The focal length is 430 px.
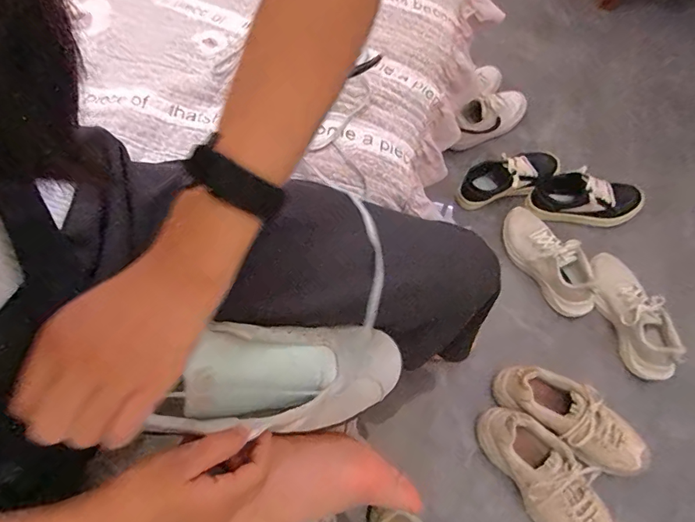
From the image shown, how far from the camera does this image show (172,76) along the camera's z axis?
548 mm

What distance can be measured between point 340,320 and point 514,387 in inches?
19.95

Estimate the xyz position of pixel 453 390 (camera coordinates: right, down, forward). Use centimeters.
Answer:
(20.5, 25.0, 83.3)

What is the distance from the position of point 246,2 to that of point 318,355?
534 millimetres

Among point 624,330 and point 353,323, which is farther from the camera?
point 624,330

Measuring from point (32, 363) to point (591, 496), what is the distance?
2.576ft

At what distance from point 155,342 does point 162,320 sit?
0.49 inches

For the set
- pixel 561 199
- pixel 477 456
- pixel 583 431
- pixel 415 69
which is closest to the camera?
pixel 415 69

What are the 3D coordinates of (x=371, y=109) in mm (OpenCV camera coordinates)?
(30, -192, 547)

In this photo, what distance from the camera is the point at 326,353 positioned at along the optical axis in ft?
1.24

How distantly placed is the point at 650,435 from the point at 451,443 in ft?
1.13

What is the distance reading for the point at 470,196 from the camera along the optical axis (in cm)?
98.5

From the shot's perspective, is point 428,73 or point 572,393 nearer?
point 428,73

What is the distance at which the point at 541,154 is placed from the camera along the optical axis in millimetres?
1010

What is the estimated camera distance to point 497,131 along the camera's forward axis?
3.694 ft

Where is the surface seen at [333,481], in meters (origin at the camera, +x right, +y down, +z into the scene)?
(-0.011, 0.180, 0.350)

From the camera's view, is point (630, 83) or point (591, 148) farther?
point (591, 148)

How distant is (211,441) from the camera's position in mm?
294

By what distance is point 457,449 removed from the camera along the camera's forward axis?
0.79 m

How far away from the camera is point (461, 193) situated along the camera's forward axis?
0.99 m

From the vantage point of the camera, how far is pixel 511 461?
0.70 meters

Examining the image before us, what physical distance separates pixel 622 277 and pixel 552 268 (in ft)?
0.52

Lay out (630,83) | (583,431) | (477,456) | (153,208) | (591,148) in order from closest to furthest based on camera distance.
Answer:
(153,208)
(583,431)
(477,456)
(630,83)
(591,148)
